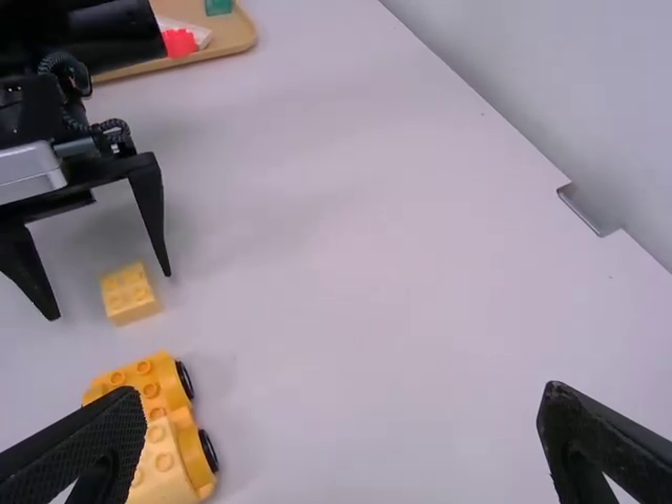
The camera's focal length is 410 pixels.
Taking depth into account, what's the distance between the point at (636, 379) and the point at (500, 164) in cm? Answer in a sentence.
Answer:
I'd say 23.4 cm.
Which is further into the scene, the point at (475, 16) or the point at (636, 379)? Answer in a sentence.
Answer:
The point at (475, 16) is the more distant one.
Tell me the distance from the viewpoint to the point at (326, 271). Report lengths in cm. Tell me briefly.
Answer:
Approximately 34.2 cm.
